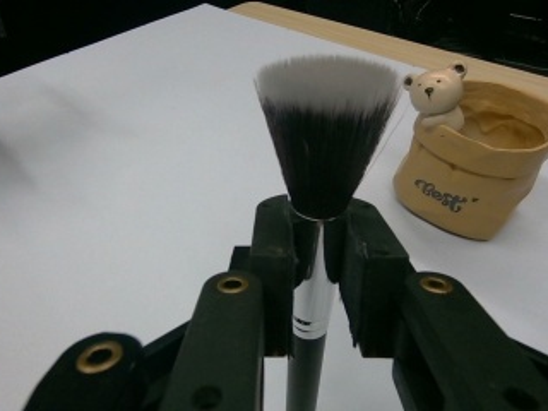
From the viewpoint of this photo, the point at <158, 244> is twenty-seven centimetres away.
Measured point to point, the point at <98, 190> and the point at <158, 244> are nine centimetres apart.
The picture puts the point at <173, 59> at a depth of forty-nine centimetres.
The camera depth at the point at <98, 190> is thirty-two centimetres.
